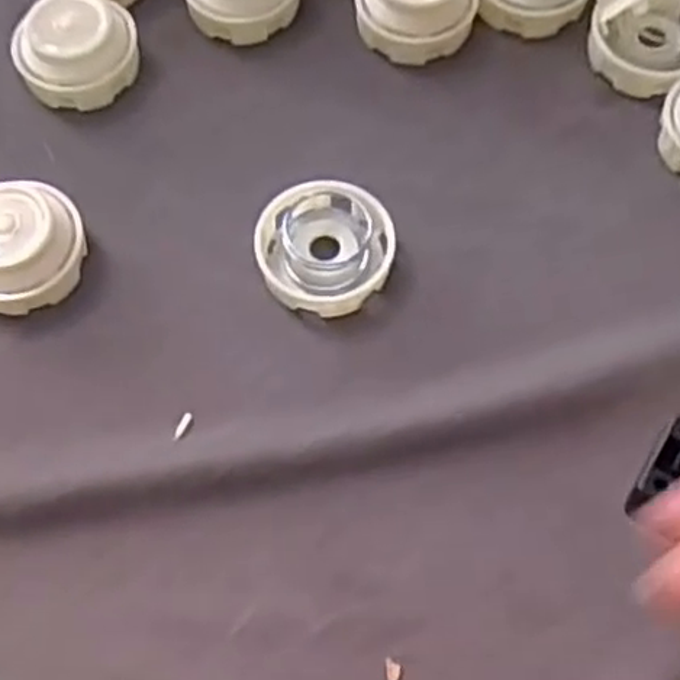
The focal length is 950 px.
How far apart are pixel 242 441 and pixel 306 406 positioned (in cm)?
3.2

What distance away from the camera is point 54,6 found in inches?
18.65

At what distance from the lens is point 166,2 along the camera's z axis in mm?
525

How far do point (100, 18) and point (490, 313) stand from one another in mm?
246

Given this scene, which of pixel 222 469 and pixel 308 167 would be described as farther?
pixel 308 167

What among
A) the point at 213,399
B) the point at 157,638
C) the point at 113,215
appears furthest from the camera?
the point at 113,215

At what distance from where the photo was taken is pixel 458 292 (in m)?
0.45

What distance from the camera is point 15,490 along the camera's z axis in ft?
1.32

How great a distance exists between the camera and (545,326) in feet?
1.42

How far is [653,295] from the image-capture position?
0.43 metres

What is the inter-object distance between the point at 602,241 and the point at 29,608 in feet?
0.99

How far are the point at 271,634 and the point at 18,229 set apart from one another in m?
0.21

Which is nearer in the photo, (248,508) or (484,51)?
(248,508)

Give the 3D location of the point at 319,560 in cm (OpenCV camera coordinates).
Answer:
(-0.8, 9.1, 39.0)

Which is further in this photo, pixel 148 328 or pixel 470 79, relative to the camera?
pixel 470 79

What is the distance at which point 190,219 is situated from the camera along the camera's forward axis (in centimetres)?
47.0

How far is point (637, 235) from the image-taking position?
444mm

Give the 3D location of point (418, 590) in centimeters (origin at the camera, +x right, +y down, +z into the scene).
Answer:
(3.2, 10.2, 38.7)

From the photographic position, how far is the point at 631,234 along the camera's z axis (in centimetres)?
44.6

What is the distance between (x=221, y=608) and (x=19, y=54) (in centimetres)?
29.9

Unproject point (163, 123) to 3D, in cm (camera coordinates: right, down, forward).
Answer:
(-9.3, -11.3, 49.5)

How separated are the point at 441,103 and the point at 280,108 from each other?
0.276 feet

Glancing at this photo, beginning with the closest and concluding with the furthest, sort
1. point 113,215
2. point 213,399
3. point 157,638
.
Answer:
point 157,638 → point 213,399 → point 113,215
